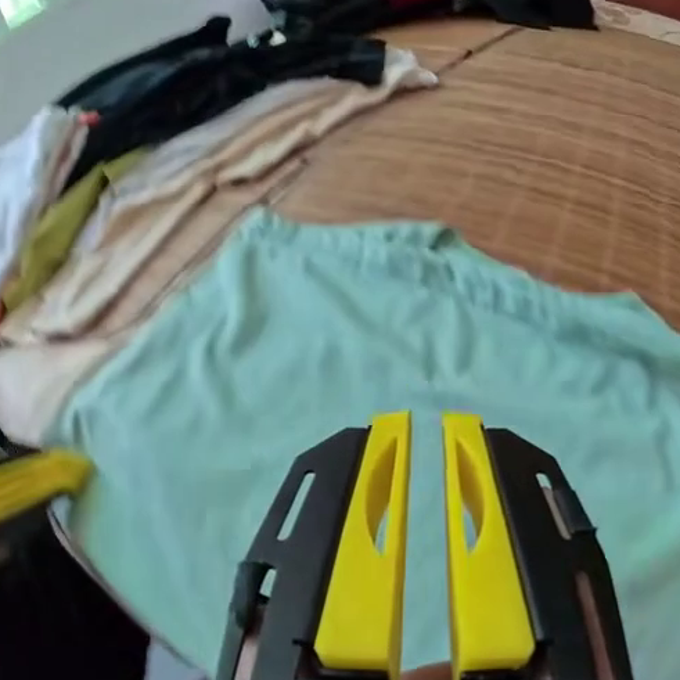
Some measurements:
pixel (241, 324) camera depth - 353 mm.
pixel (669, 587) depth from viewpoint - 139 mm.
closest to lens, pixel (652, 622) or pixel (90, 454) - Pixel (652, 622).
